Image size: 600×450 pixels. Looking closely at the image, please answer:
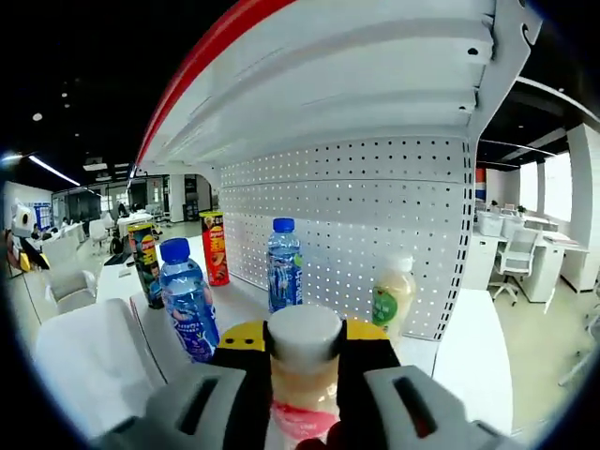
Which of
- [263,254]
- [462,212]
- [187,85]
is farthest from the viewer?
[263,254]

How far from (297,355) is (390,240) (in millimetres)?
286

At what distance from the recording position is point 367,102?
183 millimetres

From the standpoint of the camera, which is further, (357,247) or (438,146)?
(357,247)

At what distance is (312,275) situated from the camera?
0.432 metres

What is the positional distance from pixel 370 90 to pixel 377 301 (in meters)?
0.256

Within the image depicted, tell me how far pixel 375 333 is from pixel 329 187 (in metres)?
0.316

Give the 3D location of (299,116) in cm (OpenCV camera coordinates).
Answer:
(-1.2, -14.3, 23.2)

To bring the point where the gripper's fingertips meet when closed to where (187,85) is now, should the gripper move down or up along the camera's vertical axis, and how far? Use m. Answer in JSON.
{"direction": "up", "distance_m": 0.157}

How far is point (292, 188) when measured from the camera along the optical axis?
43.1 cm

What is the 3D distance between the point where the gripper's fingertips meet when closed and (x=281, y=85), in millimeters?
189

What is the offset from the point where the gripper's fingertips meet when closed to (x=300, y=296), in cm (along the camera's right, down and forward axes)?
(-2.8, 8.9, 25.2)

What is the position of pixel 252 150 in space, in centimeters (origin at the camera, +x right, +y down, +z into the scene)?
(-12.6, -16.8, 40.9)

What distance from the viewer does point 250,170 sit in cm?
50.2

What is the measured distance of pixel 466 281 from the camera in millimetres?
1513

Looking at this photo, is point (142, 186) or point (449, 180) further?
point (142, 186)

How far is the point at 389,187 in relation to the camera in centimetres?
30.7

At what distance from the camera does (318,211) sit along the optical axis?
0.400 m

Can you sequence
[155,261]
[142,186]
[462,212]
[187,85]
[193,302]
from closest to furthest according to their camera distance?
[187,85]
[193,302]
[462,212]
[155,261]
[142,186]

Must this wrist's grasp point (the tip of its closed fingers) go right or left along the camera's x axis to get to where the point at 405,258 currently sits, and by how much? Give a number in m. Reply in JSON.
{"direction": "right", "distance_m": 0.114}

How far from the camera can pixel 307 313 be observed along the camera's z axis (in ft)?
0.330

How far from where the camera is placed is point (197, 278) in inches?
8.21

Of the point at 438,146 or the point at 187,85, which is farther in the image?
the point at 438,146

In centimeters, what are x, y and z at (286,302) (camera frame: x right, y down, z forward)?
(-4.3, 14.9, 36.0)

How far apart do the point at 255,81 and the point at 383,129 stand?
0.209m

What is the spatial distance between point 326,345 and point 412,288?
203mm

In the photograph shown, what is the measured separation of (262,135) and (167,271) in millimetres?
255
